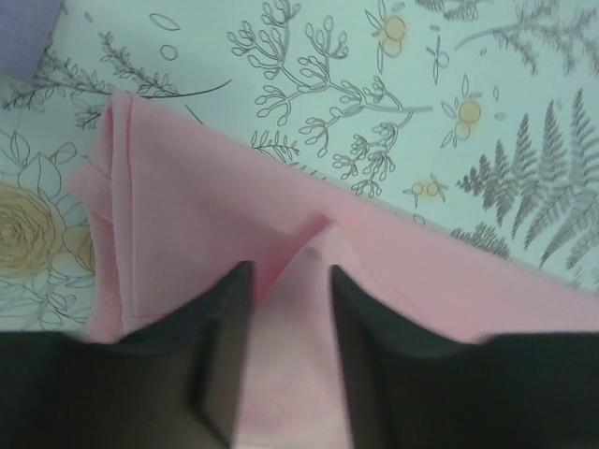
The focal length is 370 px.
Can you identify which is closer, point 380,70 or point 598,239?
point 380,70

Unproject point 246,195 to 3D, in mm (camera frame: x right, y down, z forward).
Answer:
(-20, -14, 159)

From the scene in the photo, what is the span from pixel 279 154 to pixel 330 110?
31 mm

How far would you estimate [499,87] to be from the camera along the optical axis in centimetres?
18.8

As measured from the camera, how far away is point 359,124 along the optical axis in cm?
17.4

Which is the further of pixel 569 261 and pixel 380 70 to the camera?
pixel 569 261

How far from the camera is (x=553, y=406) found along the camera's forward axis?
2.9 centimetres

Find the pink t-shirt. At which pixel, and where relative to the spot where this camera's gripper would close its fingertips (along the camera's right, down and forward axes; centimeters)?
[290, 310], offset (0.1, 1.9, 1.7)

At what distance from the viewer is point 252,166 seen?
160mm

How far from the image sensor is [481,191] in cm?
19.8

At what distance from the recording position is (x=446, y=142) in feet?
0.61

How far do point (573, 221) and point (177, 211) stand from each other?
22.7 cm

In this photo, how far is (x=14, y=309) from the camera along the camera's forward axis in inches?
6.08

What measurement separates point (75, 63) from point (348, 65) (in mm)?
114

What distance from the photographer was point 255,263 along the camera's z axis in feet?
0.54

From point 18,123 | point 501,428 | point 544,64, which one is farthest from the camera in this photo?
point 544,64

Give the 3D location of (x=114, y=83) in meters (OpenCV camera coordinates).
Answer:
(-0.071, -0.058, 0.146)

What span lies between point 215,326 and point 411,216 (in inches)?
5.40
